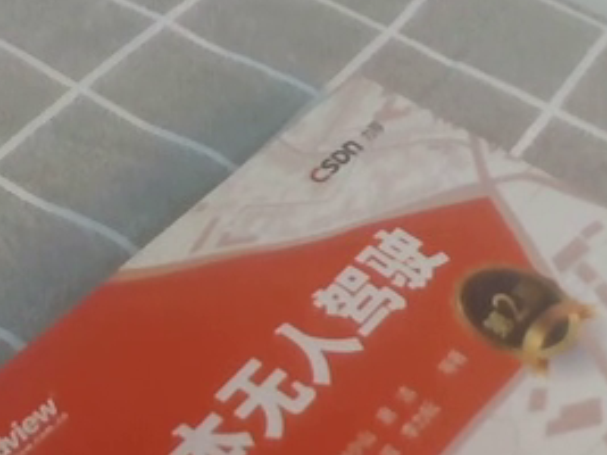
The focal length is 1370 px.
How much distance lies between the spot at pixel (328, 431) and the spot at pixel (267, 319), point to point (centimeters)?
~2.8 cm
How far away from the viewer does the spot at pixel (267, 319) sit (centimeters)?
~26.7 cm
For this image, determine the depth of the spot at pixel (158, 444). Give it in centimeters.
~23.9 cm
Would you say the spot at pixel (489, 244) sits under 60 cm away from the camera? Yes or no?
yes
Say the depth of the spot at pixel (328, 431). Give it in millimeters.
~250 mm
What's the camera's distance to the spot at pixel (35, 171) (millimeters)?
~306 mm
